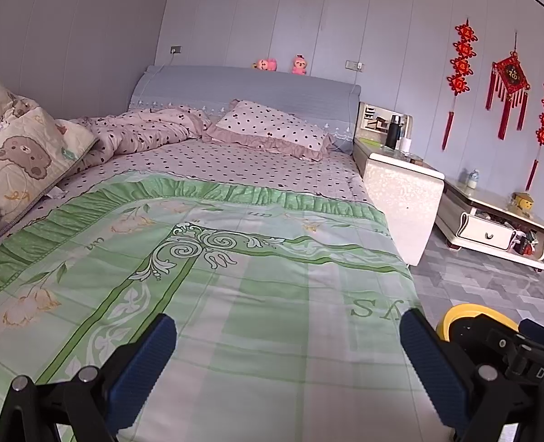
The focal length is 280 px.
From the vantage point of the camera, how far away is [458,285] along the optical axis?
1.423 m

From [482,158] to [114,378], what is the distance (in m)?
3.066

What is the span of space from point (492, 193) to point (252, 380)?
3.061 m

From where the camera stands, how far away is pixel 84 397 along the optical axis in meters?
0.053

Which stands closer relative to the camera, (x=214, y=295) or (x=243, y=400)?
(x=243, y=400)

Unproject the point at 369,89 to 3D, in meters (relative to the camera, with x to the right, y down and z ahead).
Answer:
(0.848, -1.184, 2.186)

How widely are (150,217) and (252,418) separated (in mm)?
574

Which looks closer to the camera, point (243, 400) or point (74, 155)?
point (243, 400)

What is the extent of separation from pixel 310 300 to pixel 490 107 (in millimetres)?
2828

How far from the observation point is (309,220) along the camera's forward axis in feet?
2.558

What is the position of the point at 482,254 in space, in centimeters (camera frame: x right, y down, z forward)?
(183.1, 27.1, 191.8)

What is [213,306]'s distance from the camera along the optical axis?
0.424 m

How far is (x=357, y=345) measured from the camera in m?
0.368

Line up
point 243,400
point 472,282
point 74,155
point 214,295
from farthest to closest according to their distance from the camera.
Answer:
1. point 472,282
2. point 74,155
3. point 214,295
4. point 243,400

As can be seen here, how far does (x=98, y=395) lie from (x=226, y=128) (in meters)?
1.859

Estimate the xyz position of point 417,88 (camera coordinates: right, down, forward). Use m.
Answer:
(1.291, -1.221, 2.083)

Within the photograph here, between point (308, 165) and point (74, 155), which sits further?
point (308, 165)

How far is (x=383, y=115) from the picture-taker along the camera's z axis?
2095mm

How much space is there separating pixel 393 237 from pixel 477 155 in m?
1.699

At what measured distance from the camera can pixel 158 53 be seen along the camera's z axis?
7.717ft

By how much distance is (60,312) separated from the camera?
1.077 ft

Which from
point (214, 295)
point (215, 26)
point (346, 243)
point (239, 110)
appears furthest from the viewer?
point (215, 26)

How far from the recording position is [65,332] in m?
0.299
